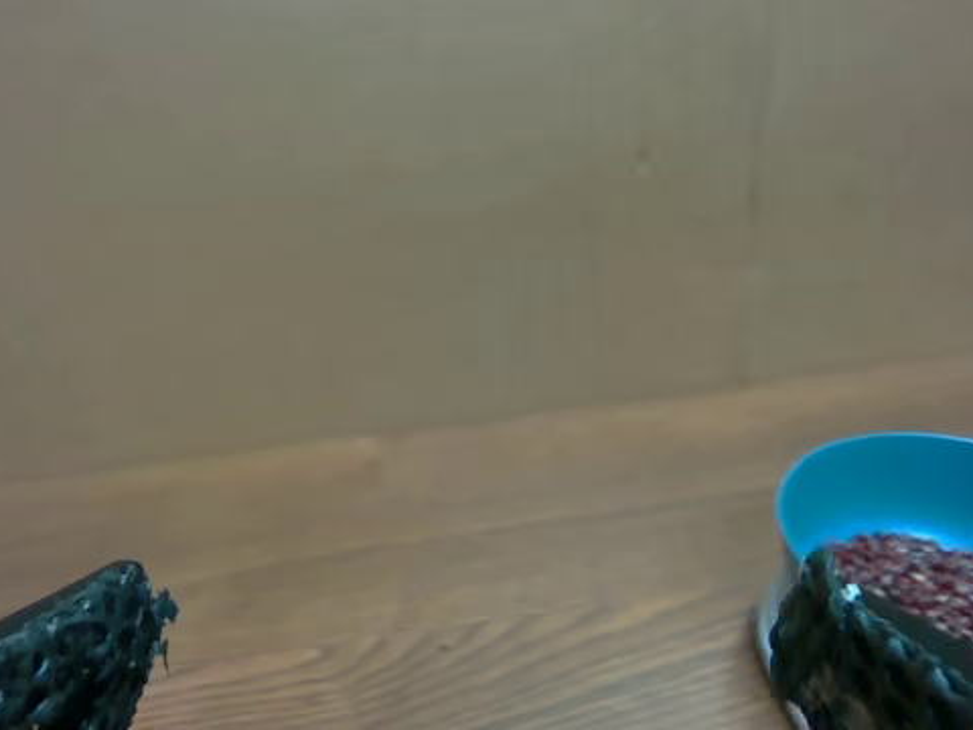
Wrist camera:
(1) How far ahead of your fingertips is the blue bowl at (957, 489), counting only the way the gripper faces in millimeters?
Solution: about 234 mm
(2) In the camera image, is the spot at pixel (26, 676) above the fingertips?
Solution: no
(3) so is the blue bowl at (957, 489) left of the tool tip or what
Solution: no
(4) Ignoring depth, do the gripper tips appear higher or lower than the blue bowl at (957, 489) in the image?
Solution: lower
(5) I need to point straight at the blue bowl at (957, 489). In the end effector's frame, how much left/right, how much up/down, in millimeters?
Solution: right by 272 mm / down by 154 mm
